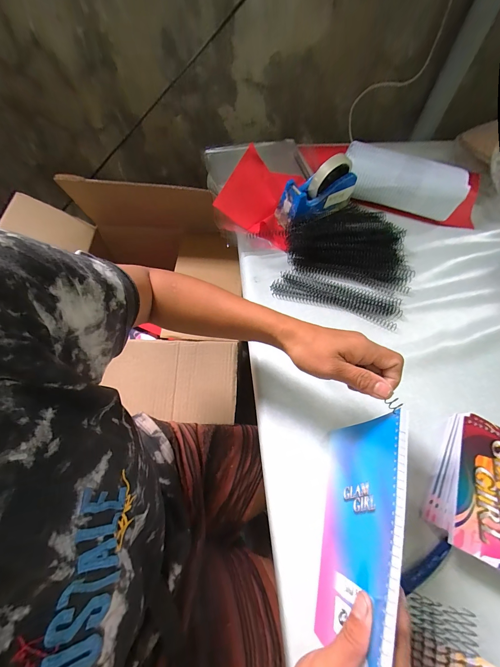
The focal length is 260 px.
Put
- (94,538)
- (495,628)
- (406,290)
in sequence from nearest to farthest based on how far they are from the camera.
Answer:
1. (94,538)
2. (495,628)
3. (406,290)

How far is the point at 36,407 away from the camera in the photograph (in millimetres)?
190

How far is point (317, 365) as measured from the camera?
0.838 ft

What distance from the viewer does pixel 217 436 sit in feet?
1.559

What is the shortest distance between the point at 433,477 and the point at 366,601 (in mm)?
200

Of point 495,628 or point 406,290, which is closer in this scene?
point 495,628

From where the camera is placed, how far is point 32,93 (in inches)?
25.97

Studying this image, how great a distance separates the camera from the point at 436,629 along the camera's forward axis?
0.244 metres

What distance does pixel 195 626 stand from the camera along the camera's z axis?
1.114 feet

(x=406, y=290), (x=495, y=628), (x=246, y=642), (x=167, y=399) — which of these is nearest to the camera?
(x=495, y=628)

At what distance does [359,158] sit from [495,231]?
1.113 ft

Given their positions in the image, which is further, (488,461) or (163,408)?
(163,408)

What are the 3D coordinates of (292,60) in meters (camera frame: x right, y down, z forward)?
(0.105, -0.676, 0.651)

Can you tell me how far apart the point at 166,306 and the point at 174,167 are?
0.771 m

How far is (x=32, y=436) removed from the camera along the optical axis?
168mm

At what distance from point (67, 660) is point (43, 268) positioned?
259 mm

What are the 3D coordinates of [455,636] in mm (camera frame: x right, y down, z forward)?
(183, 271, 235)

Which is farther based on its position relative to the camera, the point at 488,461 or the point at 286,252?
the point at 286,252

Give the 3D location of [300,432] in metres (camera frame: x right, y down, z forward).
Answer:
(0.069, 0.136, 0.361)

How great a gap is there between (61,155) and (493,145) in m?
1.137

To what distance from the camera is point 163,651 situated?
317 millimetres

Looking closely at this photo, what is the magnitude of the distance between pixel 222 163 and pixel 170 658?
97.1 cm

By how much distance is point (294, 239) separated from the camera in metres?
0.493
